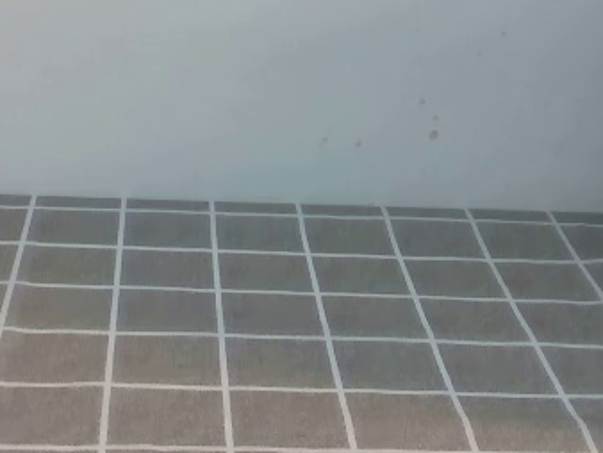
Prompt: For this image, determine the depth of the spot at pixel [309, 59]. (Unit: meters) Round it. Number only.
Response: 0.55

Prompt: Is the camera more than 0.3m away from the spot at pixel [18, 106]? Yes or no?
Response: Yes

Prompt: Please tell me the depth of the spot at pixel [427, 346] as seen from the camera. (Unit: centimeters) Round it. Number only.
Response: 48

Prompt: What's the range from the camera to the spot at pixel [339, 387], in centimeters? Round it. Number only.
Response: 44

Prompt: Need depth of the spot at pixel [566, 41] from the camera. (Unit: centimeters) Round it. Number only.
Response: 56

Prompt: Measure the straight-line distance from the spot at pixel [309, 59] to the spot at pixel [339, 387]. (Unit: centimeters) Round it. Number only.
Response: 18

